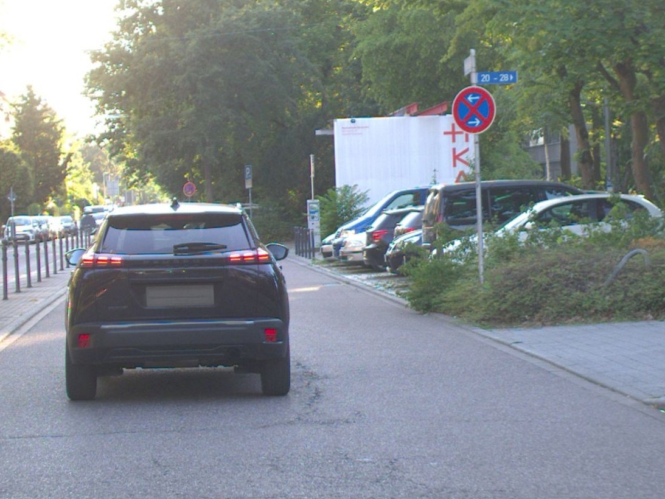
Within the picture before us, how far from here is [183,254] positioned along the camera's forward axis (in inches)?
613

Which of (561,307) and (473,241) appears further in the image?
(473,241)

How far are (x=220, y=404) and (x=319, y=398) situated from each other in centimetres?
87

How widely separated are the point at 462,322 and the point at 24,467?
14.5 metres

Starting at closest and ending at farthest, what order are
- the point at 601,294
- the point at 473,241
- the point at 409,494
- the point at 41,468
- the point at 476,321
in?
the point at 409,494, the point at 41,468, the point at 601,294, the point at 476,321, the point at 473,241

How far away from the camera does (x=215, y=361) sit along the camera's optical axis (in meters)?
15.4

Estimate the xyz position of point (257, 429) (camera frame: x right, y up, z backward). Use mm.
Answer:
(-509, -1220, -14185)

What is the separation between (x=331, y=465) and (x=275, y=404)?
3.72m

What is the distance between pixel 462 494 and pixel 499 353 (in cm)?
994

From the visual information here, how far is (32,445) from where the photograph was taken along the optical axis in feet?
44.3

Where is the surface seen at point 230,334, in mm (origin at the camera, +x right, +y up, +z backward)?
(-755, -622, -15448)

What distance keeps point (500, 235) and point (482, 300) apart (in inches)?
76.3

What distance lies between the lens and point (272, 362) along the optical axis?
15577mm

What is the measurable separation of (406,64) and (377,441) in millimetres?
57214

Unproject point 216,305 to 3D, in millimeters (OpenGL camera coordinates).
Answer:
(-860, -413, -15446)

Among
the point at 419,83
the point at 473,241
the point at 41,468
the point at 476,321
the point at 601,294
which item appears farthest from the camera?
the point at 419,83

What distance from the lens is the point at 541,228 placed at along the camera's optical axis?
27398 mm

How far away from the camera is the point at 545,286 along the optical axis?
81.3 feet

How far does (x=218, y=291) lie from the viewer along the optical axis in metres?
15.5

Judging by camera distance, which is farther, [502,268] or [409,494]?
[502,268]

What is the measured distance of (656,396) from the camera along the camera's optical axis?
16.0 m

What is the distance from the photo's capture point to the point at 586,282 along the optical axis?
2443 centimetres

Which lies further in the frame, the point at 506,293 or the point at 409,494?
the point at 506,293
